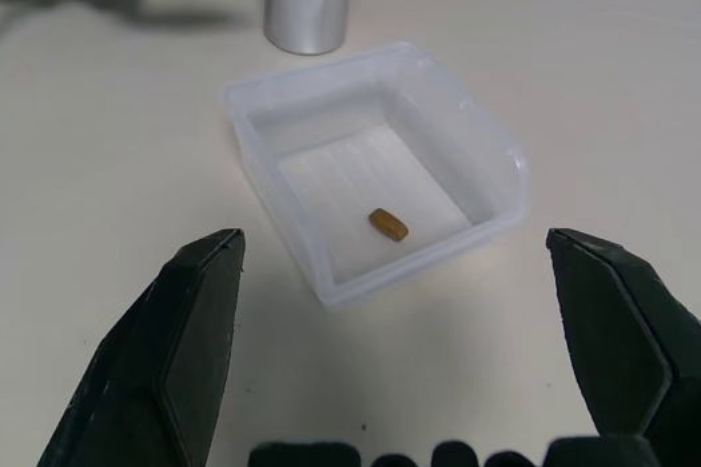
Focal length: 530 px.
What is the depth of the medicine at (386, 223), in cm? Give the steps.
Real size: about 1.7 cm
Edge pixels: (373, 212), (404, 238)
Size in pixels = sqrt((404 - 373)^2 + (238 - 212)^2) = 40 px
Distance = focal length * real size / size in pixels = 530 * 1.7 / 40 = 22.5 cm
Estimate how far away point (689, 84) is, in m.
0.34
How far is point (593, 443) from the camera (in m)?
0.06
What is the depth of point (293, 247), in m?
0.22
